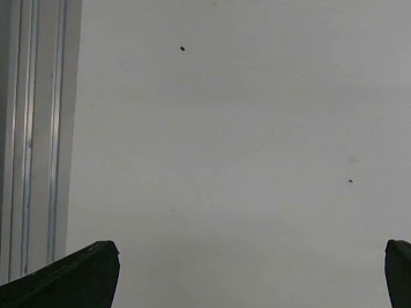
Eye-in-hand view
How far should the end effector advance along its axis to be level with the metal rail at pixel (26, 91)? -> approx. 27.1 centimeters
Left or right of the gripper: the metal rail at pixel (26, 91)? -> left
